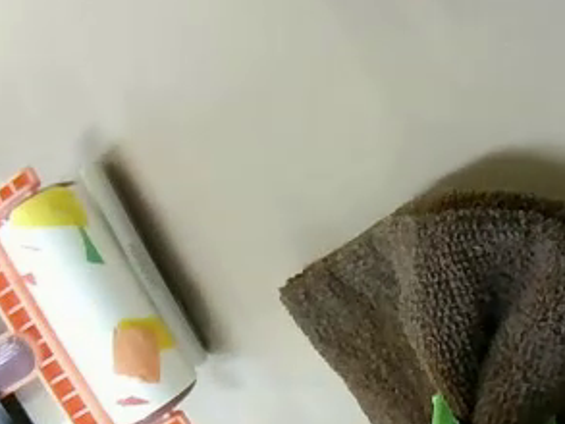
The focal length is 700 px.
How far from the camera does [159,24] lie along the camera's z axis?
0.242 m

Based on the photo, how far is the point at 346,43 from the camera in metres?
0.177

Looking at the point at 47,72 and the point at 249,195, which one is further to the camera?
the point at 47,72

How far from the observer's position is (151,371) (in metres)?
0.275

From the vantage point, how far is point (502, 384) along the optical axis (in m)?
0.119

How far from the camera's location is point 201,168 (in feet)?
0.853

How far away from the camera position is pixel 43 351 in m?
0.278

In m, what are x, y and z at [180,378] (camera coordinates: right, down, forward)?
(-0.043, 0.068, 0.281)

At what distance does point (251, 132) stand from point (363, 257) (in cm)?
6.9

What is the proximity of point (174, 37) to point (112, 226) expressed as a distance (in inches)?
3.90

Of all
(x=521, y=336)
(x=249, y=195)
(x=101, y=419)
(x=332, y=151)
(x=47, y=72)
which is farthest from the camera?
(x=47, y=72)

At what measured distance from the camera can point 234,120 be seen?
23.1 cm

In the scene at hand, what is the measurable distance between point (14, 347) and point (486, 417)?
0.222 meters

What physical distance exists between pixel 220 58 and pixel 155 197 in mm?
98

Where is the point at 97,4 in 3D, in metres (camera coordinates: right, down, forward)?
(-0.076, -0.084, 0.271)

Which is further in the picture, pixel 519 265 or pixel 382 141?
pixel 382 141

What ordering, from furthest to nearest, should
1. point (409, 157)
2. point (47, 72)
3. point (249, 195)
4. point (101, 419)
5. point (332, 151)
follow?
point (47, 72) → point (101, 419) → point (249, 195) → point (332, 151) → point (409, 157)

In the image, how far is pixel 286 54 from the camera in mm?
197

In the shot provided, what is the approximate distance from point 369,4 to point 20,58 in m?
0.266

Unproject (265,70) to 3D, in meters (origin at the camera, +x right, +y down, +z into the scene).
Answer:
(-0.006, -0.042, 0.207)

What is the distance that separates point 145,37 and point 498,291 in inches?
6.83

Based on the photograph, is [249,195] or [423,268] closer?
[423,268]

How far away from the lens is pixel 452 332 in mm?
131
